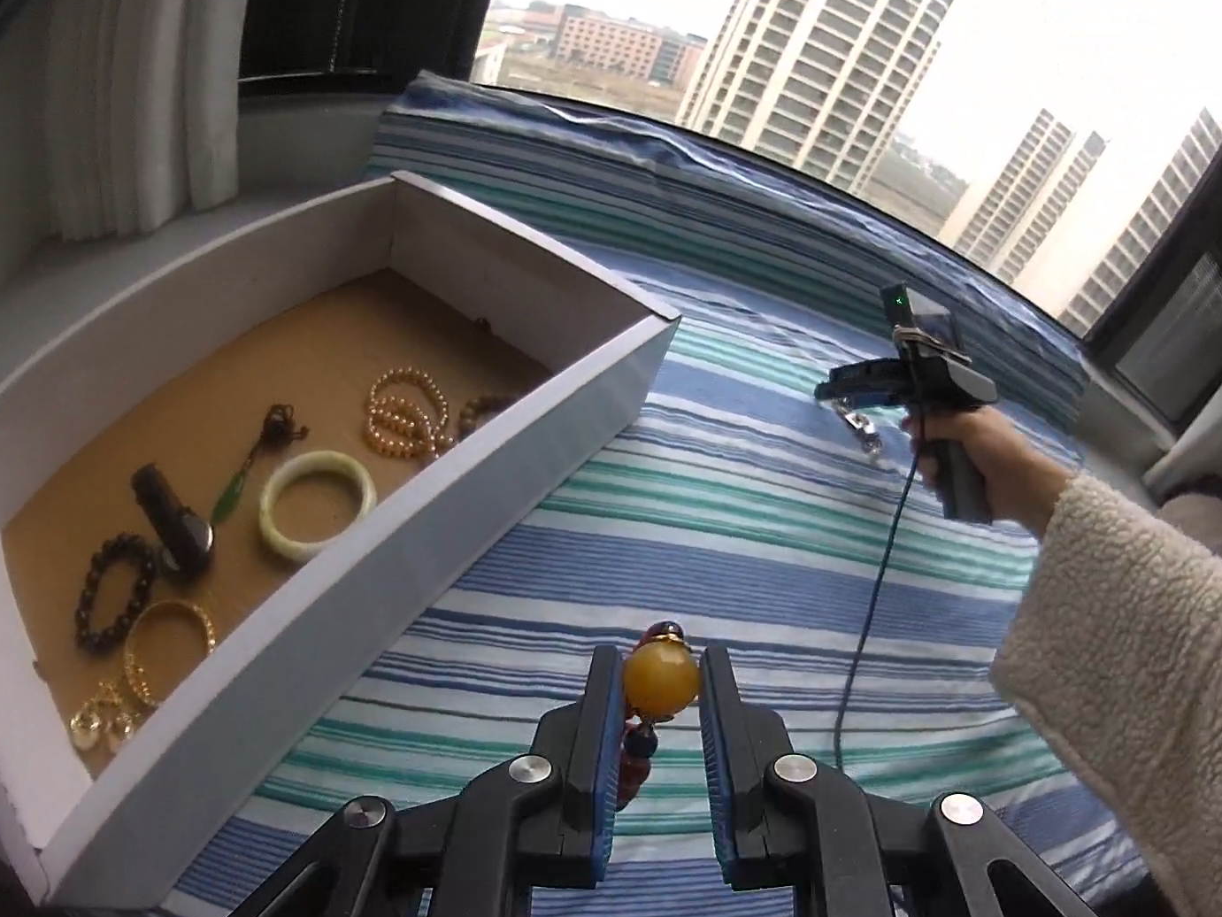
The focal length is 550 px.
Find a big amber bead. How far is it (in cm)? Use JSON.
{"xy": [658, 671], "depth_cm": 11.2}
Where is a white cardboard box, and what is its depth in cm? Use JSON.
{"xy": [373, 587], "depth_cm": 21.5}
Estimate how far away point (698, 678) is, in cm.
11.6
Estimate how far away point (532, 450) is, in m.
0.285
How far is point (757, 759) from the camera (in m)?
0.083
